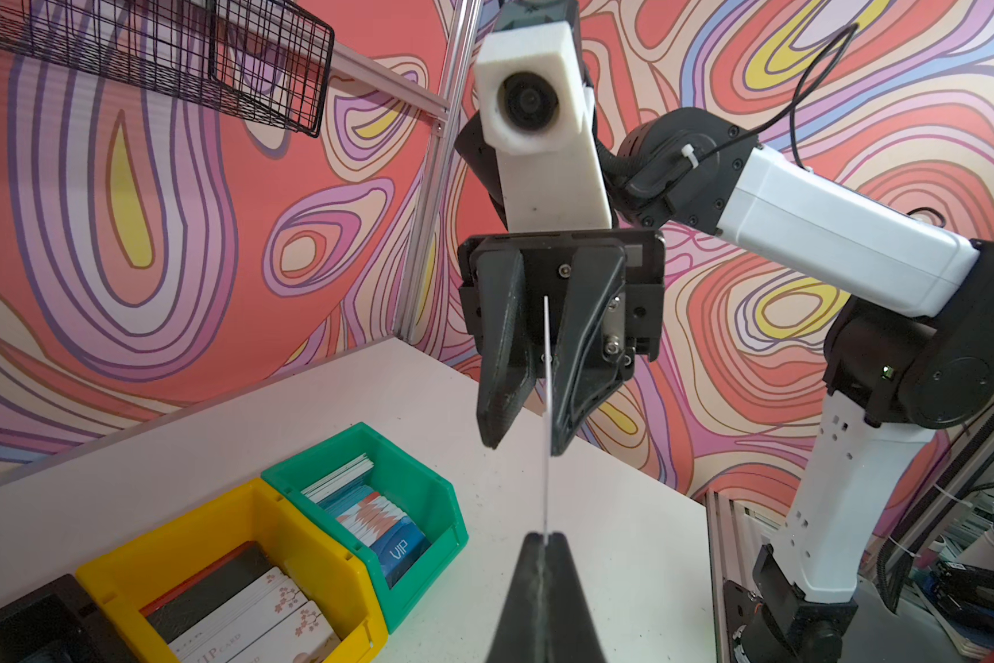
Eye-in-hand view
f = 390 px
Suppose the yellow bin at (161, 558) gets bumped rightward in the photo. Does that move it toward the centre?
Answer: yes
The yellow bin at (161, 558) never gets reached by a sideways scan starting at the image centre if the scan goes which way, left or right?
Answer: right
